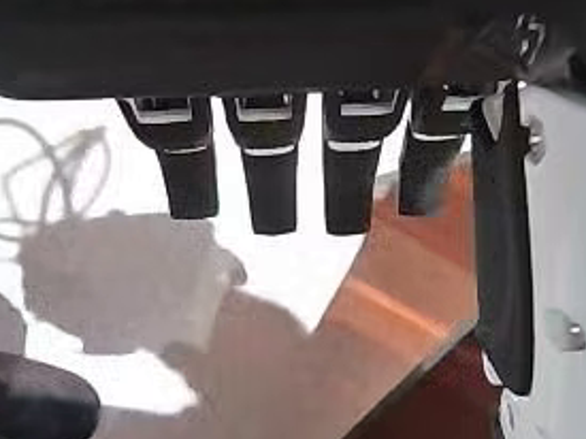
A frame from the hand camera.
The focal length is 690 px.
Operator: What distance separates point (x=71, y=133) from point (x=18, y=278), in millimetres? A rough figure will do. Just the number.
Robot: 117
Operator: What distance separates point (x=167, y=395) from point (x=145, y=214), in millimetres? A rough figure will do. Just the number.
Robot: 142
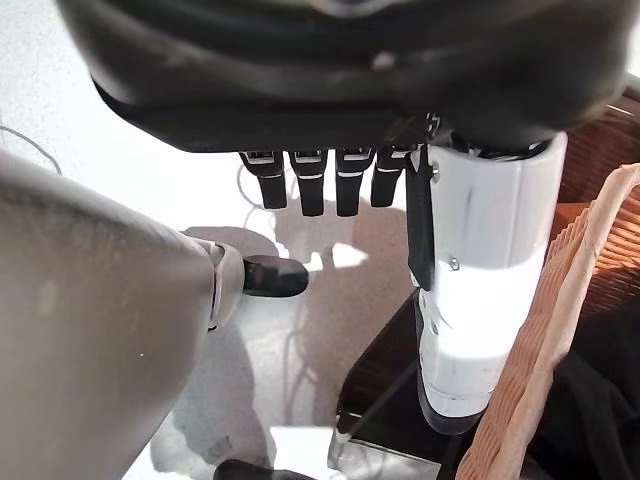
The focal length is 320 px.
Operator: What distance separates point (x=316, y=253) from point (x=504, y=425), in millimetres? A rough figure will do. Just the number.
Robot: 383
Operator: What distance separates point (x=59, y=67) from point (x=402, y=328), in millimetres? A rough figure will do. Just the number.
Robot: 627
